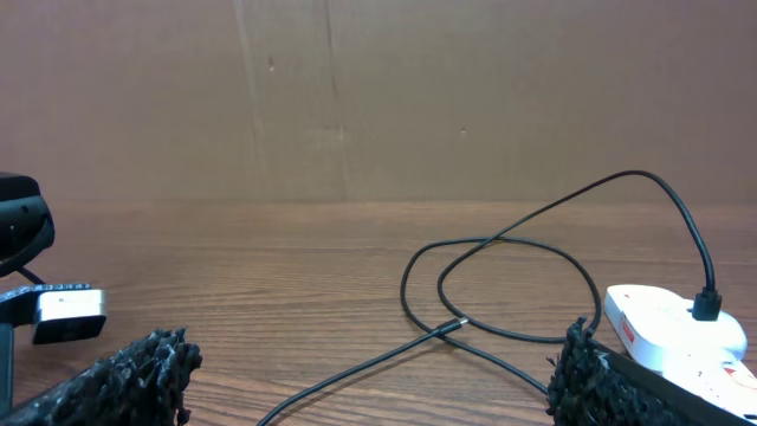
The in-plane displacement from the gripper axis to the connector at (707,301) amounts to 23 centimeters right and 9 centimeters down.
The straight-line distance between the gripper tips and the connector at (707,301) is 29 centimeters.
